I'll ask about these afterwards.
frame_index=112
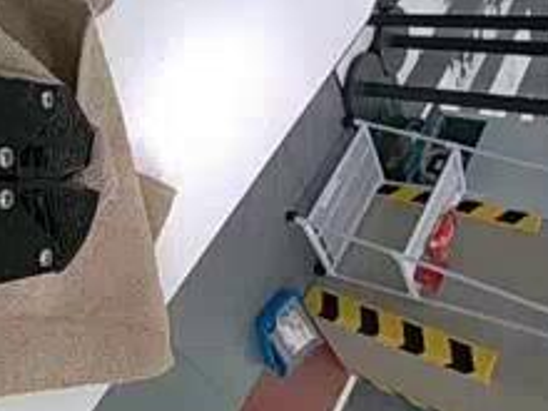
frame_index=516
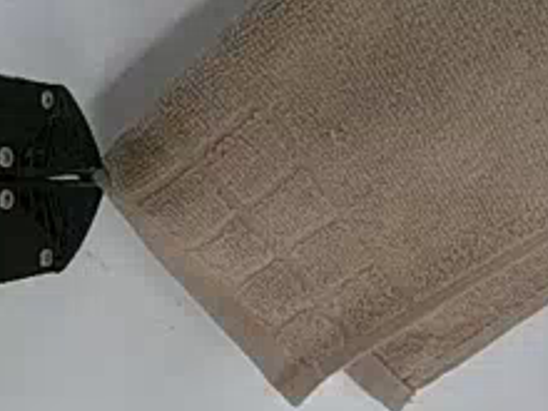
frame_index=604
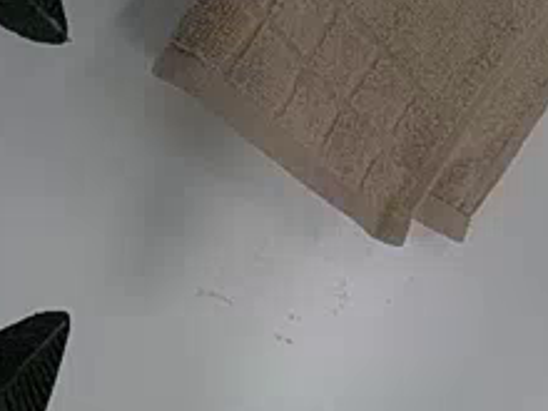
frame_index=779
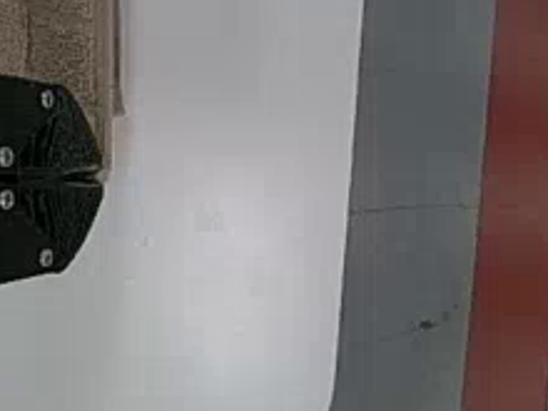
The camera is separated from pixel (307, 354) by thirty-eight centimetres.
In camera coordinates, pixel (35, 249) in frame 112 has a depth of eighteen centimetres.
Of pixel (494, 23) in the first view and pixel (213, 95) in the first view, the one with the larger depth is pixel (494, 23) in the first view.
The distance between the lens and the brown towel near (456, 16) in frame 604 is twenty-four centimetres.
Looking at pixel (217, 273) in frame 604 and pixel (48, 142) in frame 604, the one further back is pixel (217, 273) in frame 604.
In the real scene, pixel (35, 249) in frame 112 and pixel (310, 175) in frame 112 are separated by two hundred three centimetres, point to point.
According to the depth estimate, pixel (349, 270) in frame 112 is two hundred thirty-five centimetres from the camera.
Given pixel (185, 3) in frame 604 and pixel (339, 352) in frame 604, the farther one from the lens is pixel (339, 352) in frame 604.
